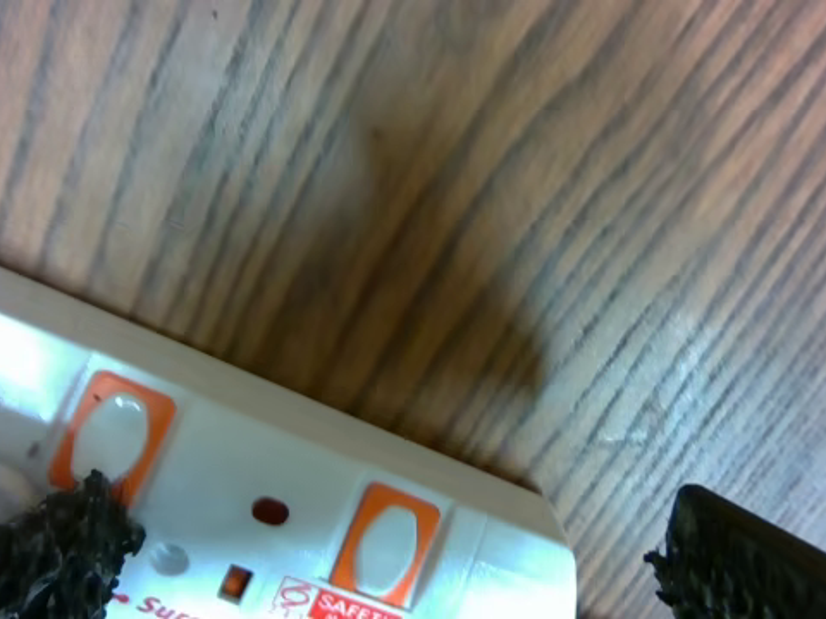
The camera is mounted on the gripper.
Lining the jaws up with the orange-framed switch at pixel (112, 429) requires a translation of 5 centimeters left and 1 centimeter up.
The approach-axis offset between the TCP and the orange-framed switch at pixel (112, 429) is 1 centimeter.
